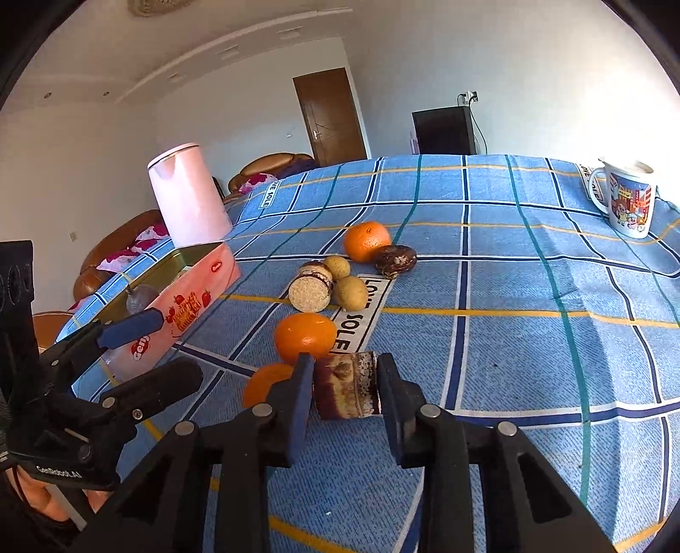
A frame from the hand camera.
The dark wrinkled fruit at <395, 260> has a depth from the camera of 8.3 in.
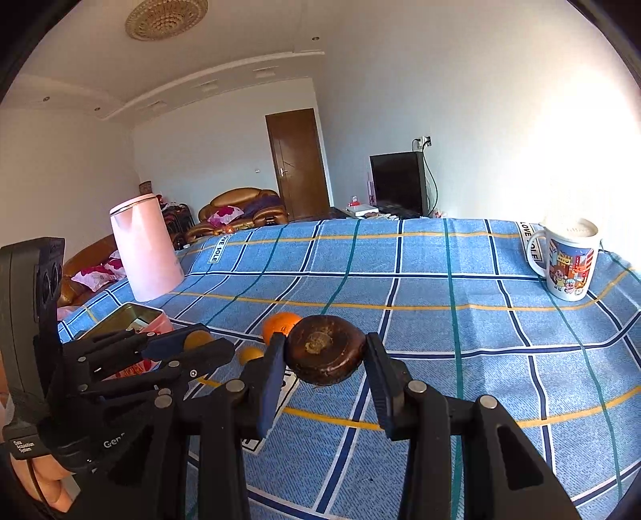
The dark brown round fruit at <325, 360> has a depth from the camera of 3.9 in.
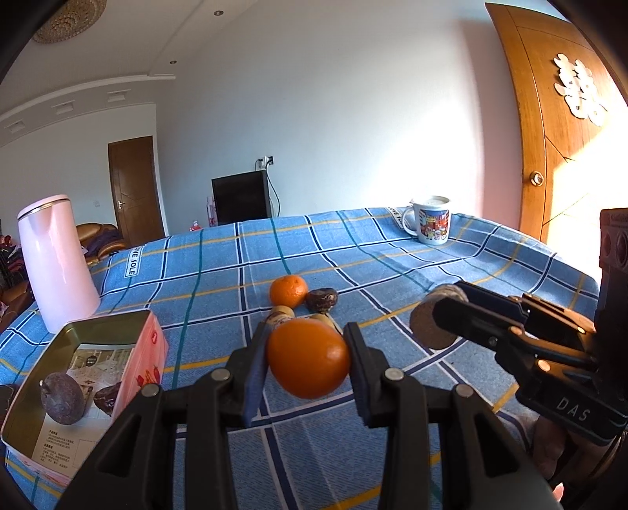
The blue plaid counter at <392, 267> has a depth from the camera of 14.8 in.
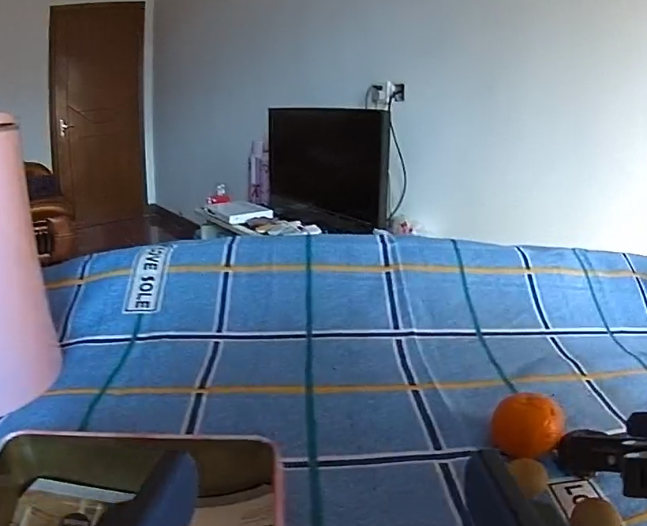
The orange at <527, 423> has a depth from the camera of 10.1 in.
